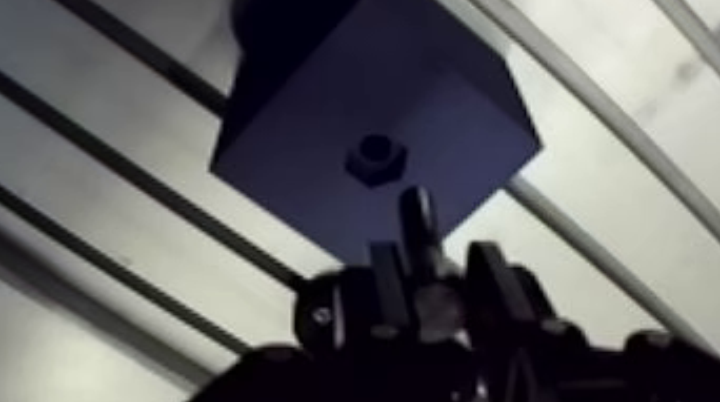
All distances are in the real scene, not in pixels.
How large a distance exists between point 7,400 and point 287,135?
25.7cm

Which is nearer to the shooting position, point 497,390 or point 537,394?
point 537,394

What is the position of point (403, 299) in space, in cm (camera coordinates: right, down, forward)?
(0.8, 1.9, 15.1)

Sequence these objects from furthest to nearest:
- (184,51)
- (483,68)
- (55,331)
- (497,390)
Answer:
1. (55,331)
2. (184,51)
3. (483,68)
4. (497,390)

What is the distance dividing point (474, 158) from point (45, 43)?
174mm

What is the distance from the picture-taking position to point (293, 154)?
0.25 meters

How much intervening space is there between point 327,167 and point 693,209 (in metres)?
0.19

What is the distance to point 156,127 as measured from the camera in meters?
0.32

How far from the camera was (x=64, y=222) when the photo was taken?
1.128ft

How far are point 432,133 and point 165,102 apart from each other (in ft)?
0.40

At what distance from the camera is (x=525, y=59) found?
1.002 feet

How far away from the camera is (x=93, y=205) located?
1.112ft

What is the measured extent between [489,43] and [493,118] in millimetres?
70

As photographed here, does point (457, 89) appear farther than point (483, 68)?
No

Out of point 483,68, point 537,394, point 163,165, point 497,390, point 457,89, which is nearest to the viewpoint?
point 537,394

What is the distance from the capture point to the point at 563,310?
373 mm

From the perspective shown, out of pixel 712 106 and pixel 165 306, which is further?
pixel 165 306

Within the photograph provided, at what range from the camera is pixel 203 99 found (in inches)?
12.43

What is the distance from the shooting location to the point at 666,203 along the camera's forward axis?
341mm

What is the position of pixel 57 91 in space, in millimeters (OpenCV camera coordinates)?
(-122, -45, 309)

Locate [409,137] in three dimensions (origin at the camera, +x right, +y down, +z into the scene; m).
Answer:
(0.015, -0.019, 0.244)

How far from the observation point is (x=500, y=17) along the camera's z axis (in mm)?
305
